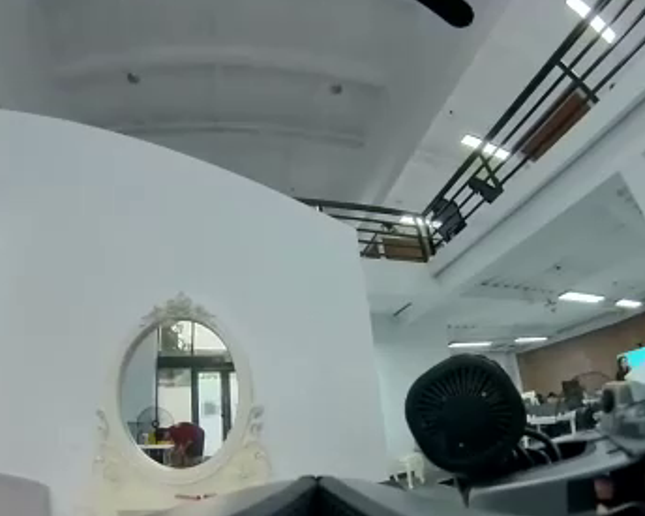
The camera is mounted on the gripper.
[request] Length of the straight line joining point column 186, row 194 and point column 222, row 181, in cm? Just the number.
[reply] 18.4
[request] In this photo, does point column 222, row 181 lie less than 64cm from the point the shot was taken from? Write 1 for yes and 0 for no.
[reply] 0
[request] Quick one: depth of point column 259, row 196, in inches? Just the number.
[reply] 54.0
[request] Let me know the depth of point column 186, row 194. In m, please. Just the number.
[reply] 1.270
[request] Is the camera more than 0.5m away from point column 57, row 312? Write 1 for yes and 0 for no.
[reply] 1
